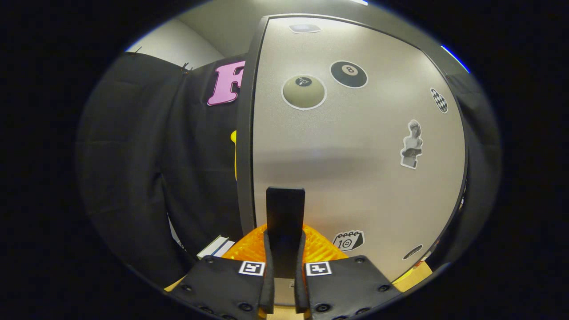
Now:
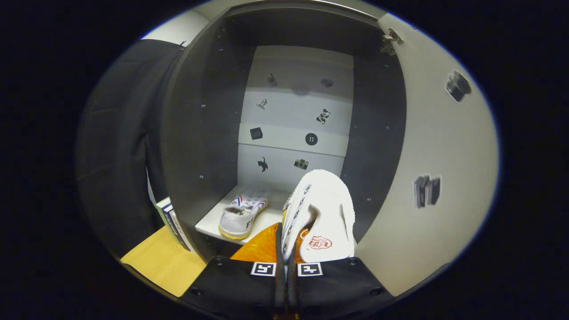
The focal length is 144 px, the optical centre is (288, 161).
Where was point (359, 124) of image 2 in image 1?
hidden
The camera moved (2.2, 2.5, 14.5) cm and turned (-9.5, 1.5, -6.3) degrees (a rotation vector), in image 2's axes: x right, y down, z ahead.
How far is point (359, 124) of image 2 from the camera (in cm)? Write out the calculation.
Match in image 1: hidden, so can't triangulate
Depth ≈ 33.2 cm
